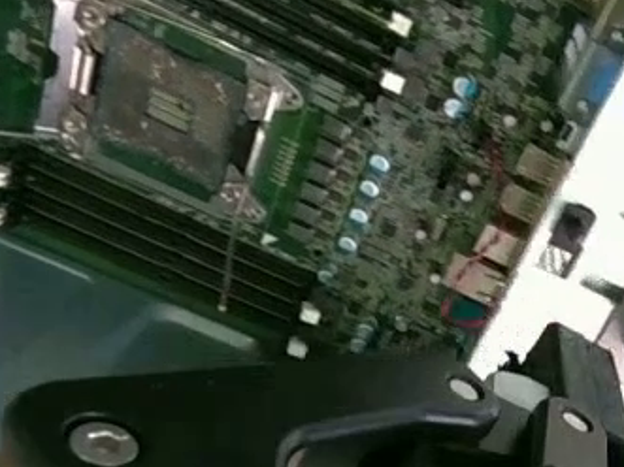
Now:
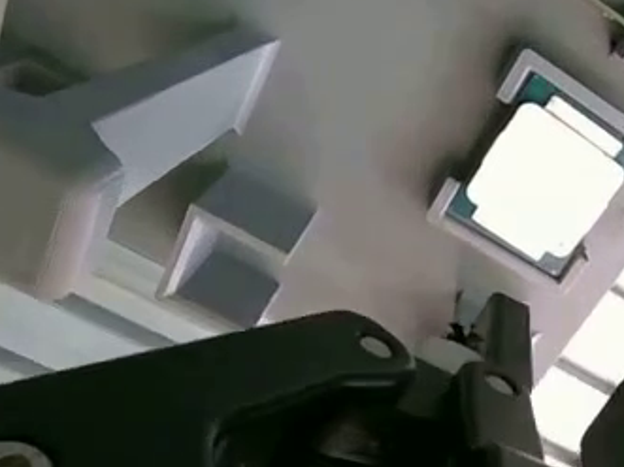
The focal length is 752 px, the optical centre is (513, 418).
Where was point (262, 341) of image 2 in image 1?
on the gripper
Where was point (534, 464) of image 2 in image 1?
on the gripper
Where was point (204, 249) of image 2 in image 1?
out of view
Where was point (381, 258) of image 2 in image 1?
out of view
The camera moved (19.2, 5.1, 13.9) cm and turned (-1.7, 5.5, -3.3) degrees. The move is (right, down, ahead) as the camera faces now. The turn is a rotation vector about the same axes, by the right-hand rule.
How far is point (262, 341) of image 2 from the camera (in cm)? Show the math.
Same point in image 1: it moves with the camera, so can't triangulate
Estimated depth ~ 9.9 cm
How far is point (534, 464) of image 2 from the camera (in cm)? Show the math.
Same point in image 1: it moves with the camera, so can't triangulate
Estimated depth ~ 9.5 cm
